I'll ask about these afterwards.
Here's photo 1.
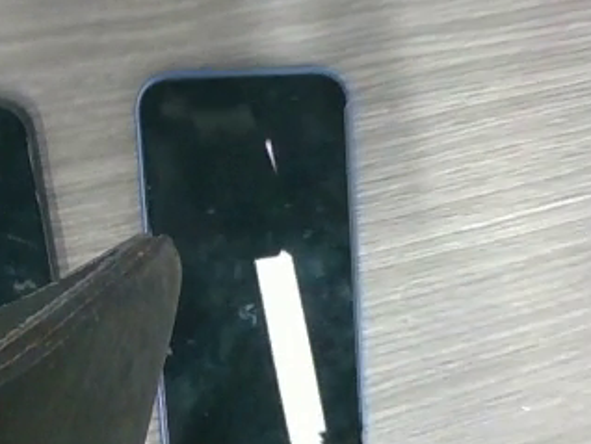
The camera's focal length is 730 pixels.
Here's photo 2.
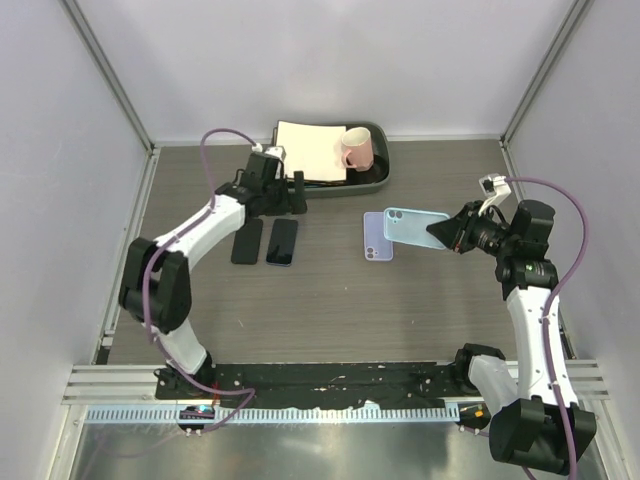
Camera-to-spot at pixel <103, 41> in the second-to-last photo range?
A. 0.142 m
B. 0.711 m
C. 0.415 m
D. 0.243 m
D.
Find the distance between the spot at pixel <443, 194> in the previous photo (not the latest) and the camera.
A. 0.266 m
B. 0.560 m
A.
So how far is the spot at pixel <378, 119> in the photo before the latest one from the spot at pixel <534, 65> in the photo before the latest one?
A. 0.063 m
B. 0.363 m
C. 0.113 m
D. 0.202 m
A.
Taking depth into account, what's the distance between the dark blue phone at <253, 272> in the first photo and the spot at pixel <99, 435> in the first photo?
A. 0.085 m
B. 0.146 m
B.
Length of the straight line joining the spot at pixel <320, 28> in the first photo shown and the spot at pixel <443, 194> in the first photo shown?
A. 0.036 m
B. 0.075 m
B.
